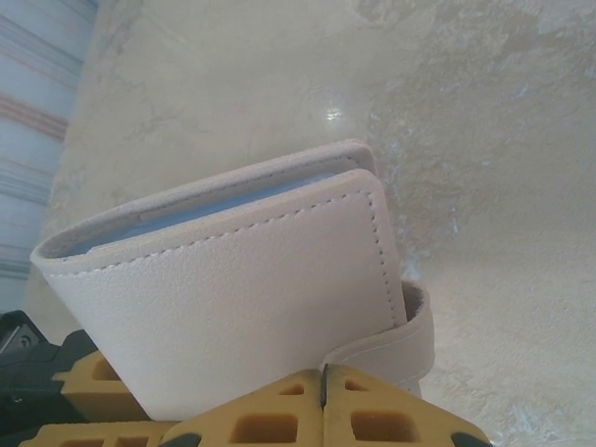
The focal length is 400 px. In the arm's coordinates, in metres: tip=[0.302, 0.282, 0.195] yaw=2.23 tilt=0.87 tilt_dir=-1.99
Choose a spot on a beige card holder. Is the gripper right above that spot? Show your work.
Beige card holder: at (234, 286)
Where the gripper would land: (476, 367)
Gap right in the picture ≈ -0.010 m
Gap up in the picture ≈ 0.022 m
Picture right, in the arm's axes = (cos(yaw), sin(yaw)) = (cos(2.23), sin(2.23)) = (-0.612, 0.790)
Picture up, in the arm's axes = (-sin(yaw), cos(yaw)) = (-0.790, -0.612)
Move = gap right × picture right + gap up × picture up = -0.010 × (-0.612, 0.790) + 0.022 × (-0.790, -0.612) = (-0.011, -0.021) m
Goal = tip + move = (0.302, 0.282) + (-0.011, -0.021) = (0.291, 0.261) m
Length of the move = √((-0.011)² + (-0.021)²) = 0.024 m
Lined up (within 0.02 m)? 0.024 ≥ 0.02, so no
